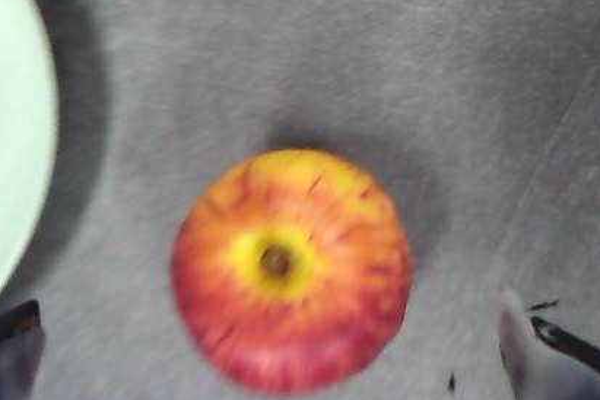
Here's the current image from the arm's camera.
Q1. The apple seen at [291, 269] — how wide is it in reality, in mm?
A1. 65 mm.

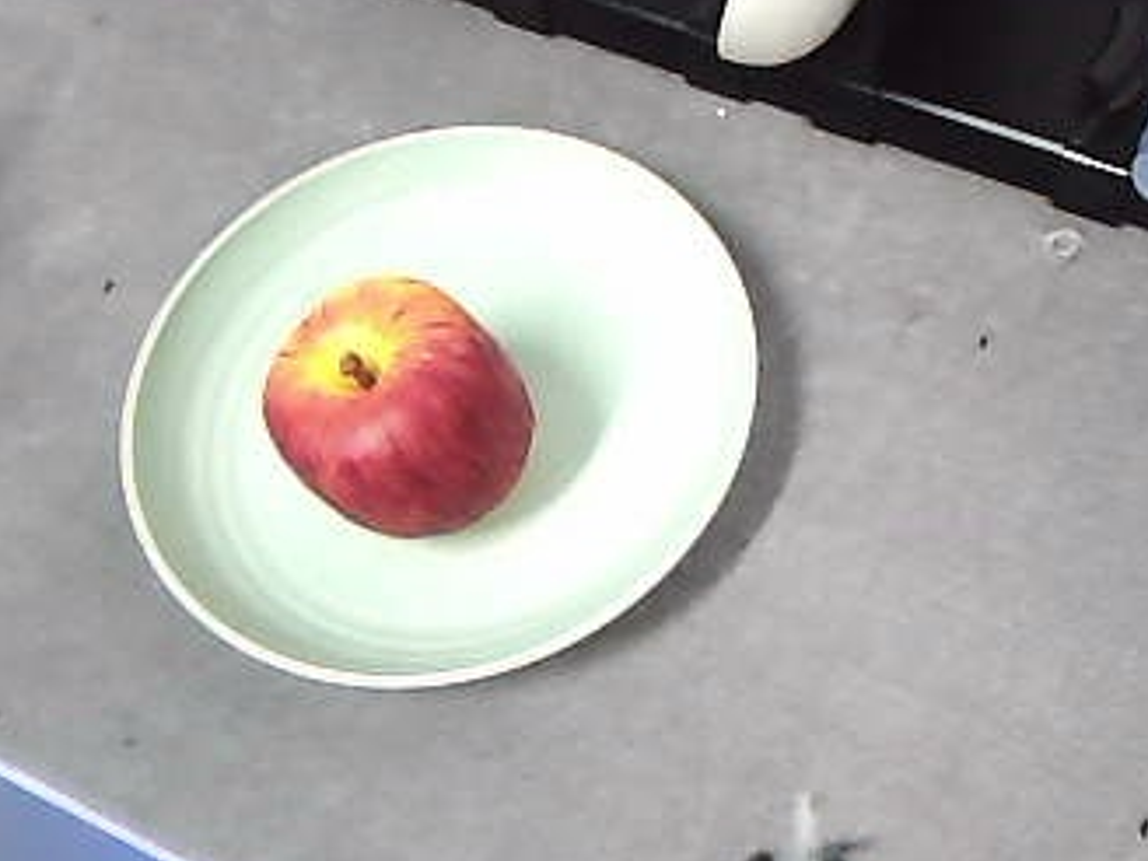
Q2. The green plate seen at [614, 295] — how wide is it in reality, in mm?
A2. 195 mm.

